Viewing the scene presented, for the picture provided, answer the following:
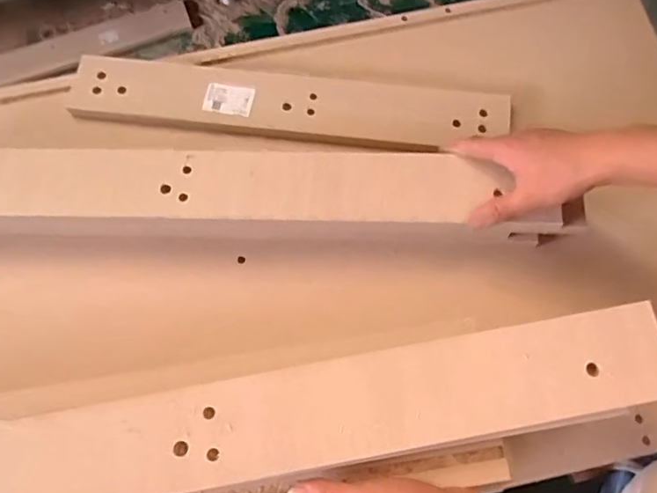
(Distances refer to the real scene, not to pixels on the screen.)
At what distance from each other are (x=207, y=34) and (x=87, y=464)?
1.64 meters

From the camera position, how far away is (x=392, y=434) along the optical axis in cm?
40.5

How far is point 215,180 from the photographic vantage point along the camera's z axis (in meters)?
0.58

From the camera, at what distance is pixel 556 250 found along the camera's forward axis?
0.59 m

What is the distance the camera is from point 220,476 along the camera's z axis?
0.40 metres

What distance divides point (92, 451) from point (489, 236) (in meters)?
0.44

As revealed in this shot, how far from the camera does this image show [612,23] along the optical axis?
701mm

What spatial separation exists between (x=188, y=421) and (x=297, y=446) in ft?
0.30

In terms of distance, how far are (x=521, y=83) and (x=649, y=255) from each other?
0.936 feet

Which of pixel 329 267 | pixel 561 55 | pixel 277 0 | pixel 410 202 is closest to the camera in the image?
pixel 410 202

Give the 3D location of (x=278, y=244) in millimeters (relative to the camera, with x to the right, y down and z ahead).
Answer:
(-56, -1, 615)

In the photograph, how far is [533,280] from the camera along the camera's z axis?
593mm

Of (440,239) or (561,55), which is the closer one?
(440,239)

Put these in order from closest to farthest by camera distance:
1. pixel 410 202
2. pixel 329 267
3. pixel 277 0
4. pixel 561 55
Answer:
pixel 410 202, pixel 329 267, pixel 561 55, pixel 277 0

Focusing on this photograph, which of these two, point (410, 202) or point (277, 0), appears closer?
point (410, 202)

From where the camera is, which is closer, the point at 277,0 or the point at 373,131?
the point at 373,131

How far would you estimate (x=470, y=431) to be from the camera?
0.40 m

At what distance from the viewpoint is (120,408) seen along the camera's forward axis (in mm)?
433

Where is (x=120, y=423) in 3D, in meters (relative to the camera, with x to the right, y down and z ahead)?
(-0.165, 0.142, 0.429)

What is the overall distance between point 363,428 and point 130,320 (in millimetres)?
328

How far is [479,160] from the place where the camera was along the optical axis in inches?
21.72

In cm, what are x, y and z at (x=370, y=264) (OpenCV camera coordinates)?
(4.9, 2.1, 60.7)

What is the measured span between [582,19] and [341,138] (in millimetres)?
370
